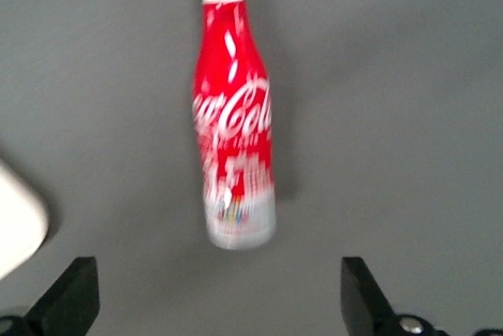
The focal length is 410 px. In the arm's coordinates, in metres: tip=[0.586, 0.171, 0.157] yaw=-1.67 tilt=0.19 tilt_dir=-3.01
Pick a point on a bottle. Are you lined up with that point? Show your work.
Bottle: pixel (232, 108)
Spot straight below the gripper: (217, 150)
Offset right in the image ~ 0.009 m
Offset up in the image ~ 0.027 m
Image right, in the arm's axes = (cos(yaw), sin(yaw)) = (cos(-1.67), sin(-1.67)) = (-0.099, -0.995)
Image up, in the arm's axes = (-sin(yaw), cos(yaw)) = (0.995, -0.099)
Move = offset right * image right + offset up * image up = 0.009 * (-0.099, -0.995) + 0.027 * (0.995, -0.099) = (0.026, -0.012) m
New position = tip + move = (0.586, 0.171) + (0.026, -0.012) = (0.612, 0.159) m
Distance to move = sqrt(0.026**2 + (-0.012)**2) = 0.029 m
Lined up (within 0.02 m)? 0.029 >= 0.02, so no
